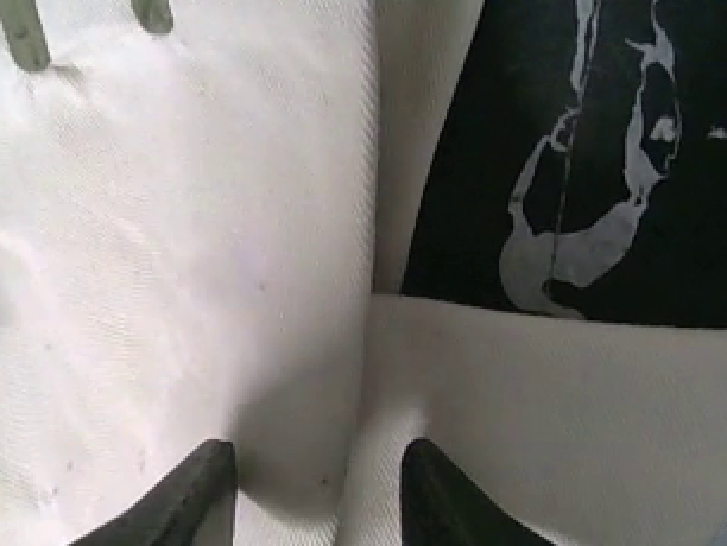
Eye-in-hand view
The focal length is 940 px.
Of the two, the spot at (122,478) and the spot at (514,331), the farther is the spot at (122,478).
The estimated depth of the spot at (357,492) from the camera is 15.6 cm.
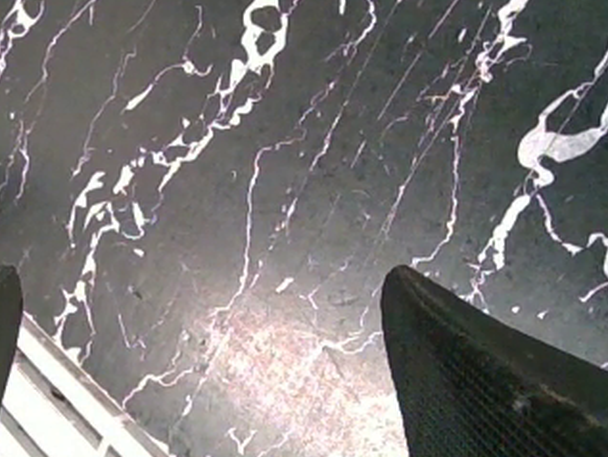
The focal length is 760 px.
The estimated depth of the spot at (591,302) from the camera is 24.6 cm.
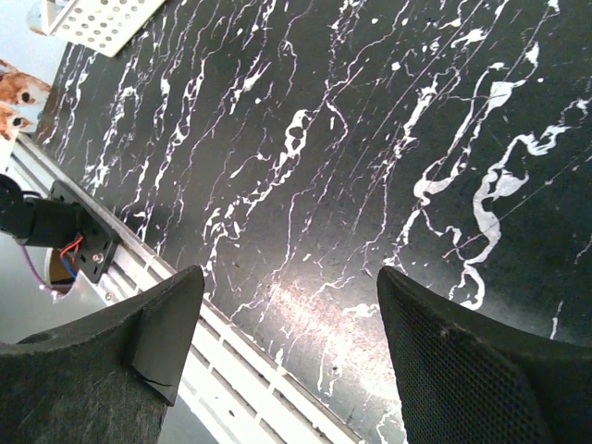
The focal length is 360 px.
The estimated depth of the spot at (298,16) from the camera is 34.0 cm.
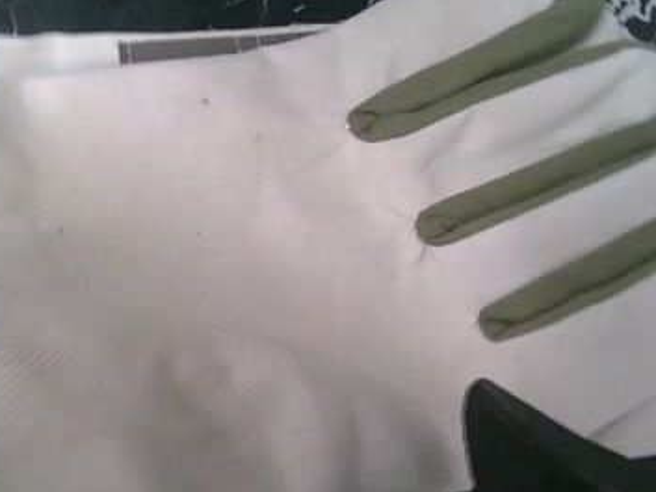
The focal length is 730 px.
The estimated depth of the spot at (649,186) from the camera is 21.0 cm.
